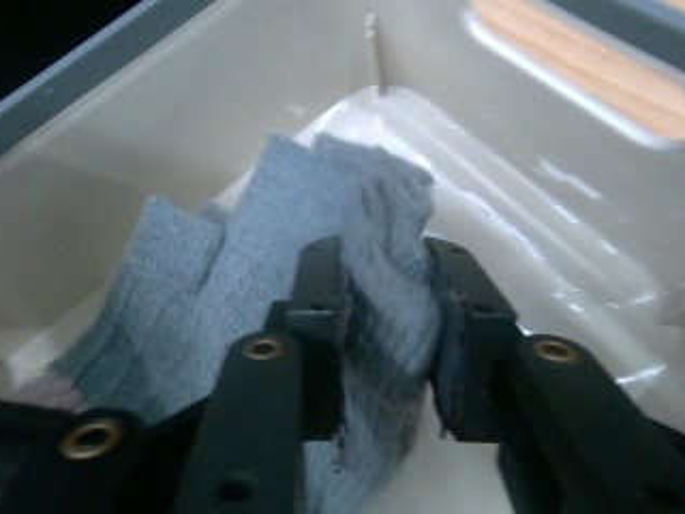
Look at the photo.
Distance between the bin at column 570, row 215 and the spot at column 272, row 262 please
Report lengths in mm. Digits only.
122
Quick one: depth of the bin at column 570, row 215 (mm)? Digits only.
182
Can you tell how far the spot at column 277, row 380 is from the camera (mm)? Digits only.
63
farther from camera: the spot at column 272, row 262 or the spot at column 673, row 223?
spot at column 673, row 223
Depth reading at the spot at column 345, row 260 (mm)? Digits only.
103
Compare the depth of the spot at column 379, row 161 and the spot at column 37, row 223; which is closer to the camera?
spot at column 379, row 161
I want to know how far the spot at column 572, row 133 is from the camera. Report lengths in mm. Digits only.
157
